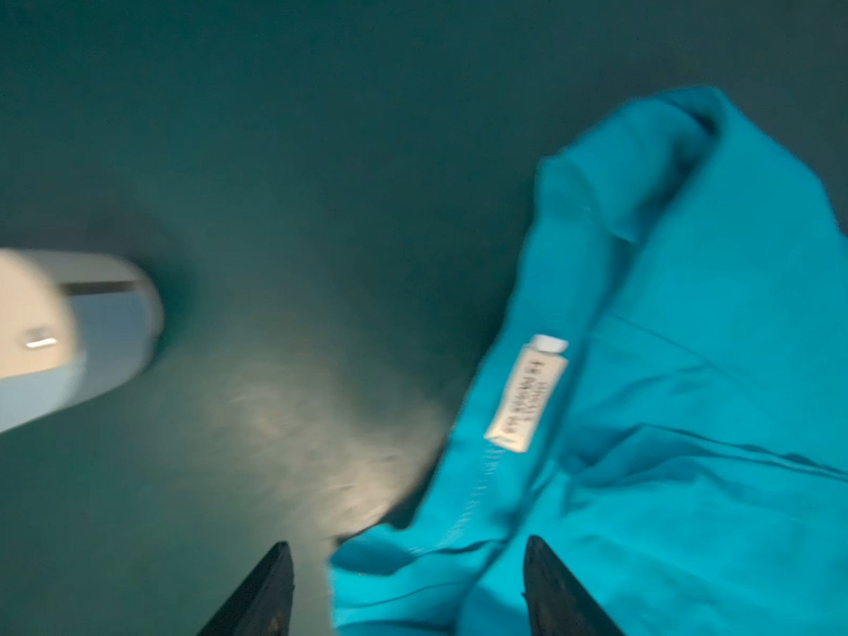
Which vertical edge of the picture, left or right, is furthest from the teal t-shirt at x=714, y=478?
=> left
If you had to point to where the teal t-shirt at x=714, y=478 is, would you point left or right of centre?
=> right
